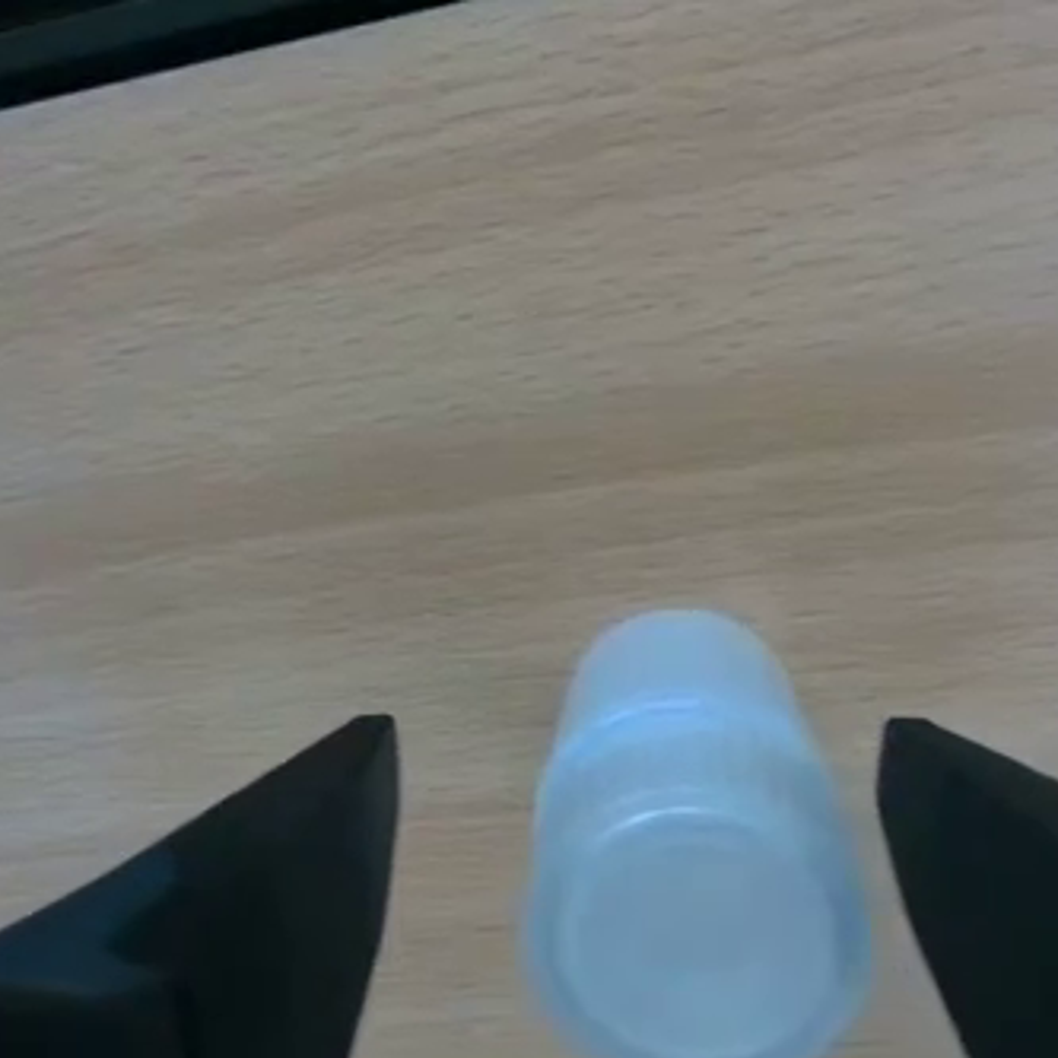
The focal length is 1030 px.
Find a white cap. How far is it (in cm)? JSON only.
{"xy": [700, 932], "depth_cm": 8.9}
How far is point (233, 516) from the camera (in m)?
0.148
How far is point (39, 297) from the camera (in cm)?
14.4
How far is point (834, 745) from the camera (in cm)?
14.7
